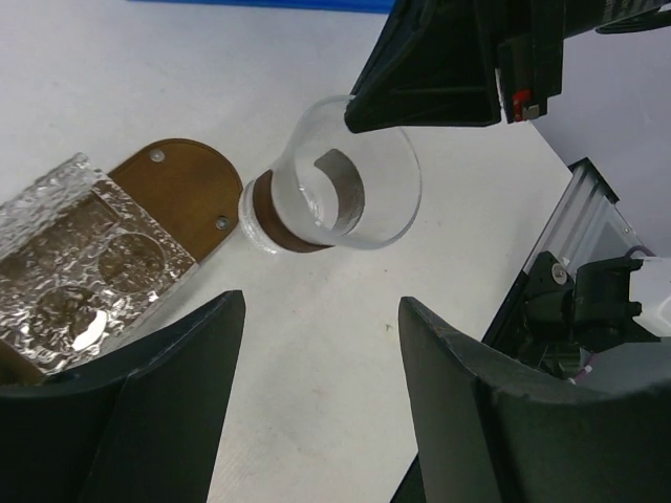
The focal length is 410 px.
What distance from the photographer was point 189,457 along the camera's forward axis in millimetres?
99

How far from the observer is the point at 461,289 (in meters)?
0.49

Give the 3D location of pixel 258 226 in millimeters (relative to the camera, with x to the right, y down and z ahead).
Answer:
(-47, -18, 261)

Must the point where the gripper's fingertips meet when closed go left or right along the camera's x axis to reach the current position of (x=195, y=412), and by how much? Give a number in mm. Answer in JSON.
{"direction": "left", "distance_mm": 30}

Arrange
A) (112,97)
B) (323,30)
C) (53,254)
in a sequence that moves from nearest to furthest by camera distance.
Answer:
1. (53,254)
2. (112,97)
3. (323,30)

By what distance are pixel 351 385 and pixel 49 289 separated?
0.27m

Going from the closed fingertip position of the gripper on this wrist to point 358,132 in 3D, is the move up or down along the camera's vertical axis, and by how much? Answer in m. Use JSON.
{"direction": "up", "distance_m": 0.085}

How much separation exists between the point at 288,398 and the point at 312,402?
24 mm

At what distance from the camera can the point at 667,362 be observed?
24.43 inches

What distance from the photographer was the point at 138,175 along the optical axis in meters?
0.34

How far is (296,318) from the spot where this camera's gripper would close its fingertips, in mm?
252

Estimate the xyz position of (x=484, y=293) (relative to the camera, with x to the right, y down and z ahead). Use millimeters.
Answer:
(187, 47, 508)

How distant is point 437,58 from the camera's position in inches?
6.99

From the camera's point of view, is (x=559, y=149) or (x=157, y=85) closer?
(x=157, y=85)

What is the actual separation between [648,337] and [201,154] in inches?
17.71

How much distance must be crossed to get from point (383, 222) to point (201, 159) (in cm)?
20.2

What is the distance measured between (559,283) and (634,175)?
0.792 feet

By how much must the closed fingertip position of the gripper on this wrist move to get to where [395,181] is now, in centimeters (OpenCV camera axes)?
(4.1, -6.0, 8.8)

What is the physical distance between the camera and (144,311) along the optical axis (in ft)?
0.80

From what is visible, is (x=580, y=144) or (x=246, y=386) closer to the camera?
(x=246, y=386)

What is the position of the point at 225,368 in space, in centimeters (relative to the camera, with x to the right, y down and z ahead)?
(-3.4, 3.5, 13.0)

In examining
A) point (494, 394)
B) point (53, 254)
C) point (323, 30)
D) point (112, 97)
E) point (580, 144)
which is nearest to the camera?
point (494, 394)

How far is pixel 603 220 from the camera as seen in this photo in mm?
654

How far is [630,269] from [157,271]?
429 millimetres

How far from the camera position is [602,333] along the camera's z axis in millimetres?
413

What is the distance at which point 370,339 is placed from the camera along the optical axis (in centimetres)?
42.6

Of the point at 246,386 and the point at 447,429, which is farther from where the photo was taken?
the point at 246,386
